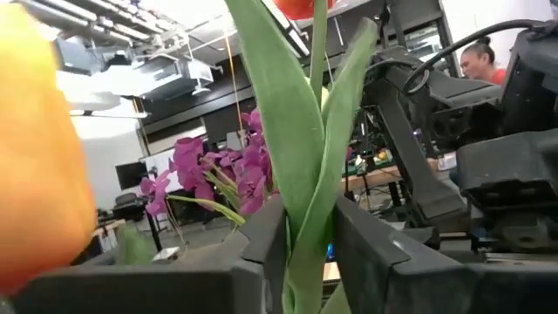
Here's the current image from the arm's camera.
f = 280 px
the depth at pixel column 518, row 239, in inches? 7.5
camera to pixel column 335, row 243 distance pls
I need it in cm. 9.7
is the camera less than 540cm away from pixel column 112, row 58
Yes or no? yes
